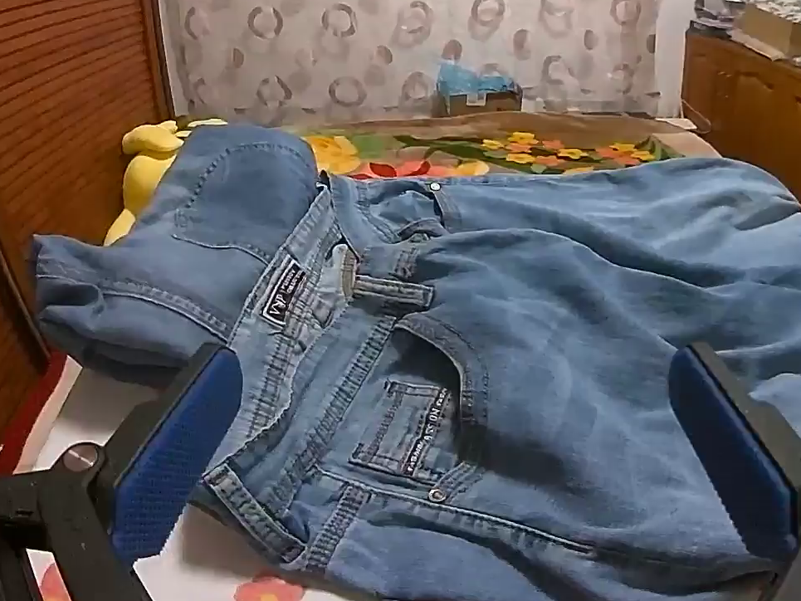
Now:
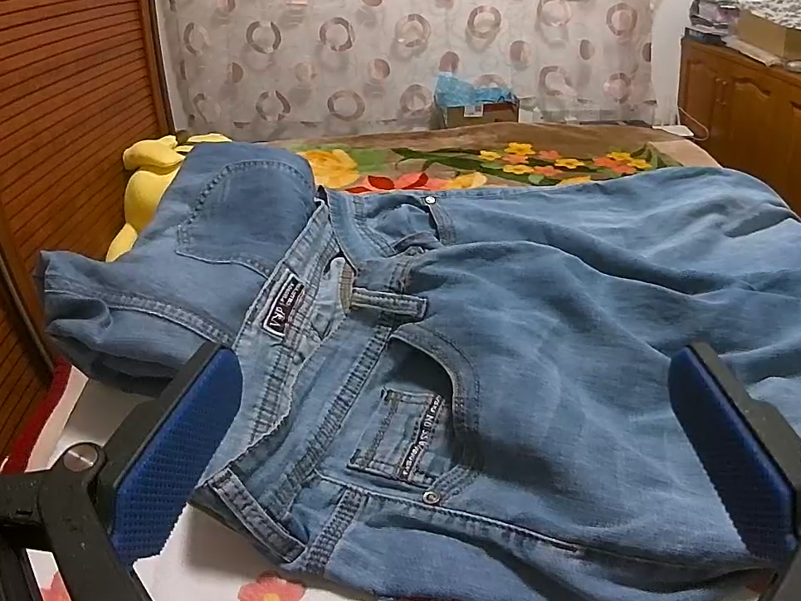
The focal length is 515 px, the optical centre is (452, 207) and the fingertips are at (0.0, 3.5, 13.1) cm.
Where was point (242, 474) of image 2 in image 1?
[240, 469]
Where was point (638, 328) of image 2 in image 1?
[649, 320]
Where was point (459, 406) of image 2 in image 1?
[466, 399]
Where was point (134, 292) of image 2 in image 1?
[128, 277]
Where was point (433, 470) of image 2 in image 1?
[439, 466]
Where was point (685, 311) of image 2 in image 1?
[696, 304]
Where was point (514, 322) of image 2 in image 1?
[522, 312]
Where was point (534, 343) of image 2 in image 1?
[543, 334]
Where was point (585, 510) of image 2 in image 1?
[597, 510]
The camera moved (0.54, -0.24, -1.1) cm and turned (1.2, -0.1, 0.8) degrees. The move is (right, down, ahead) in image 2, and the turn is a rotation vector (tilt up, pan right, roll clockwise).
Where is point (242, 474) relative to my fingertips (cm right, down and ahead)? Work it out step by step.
Match in image 1: (240, 469)
Lens distortion: too large to triangulate
Depth ≈ 22.0 cm
Right of the camera ≈ -10.7 cm
Down from the camera ≈ 13.5 cm
From the fingertips = (right, down, depth) - fingertips = (-10.7, 13.5, 22.0) - (0.0, 3.5, 13.1) = (-10.7, 10.0, 8.9) cm
Between the fingers? no
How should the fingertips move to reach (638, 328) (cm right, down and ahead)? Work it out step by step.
Match in image 1: (649, 320)
Lens distortion: too large to triangulate
Depth ≈ 30.5 cm
Right of the camera ≈ 11.8 cm
Down from the camera ≈ 7.7 cm
From the fingertips = (right, down, depth) - fingertips = (11.8, 7.7, 30.5) - (0.0, 3.5, 13.1) = (11.8, 4.2, 17.4) cm
Between the fingers? no
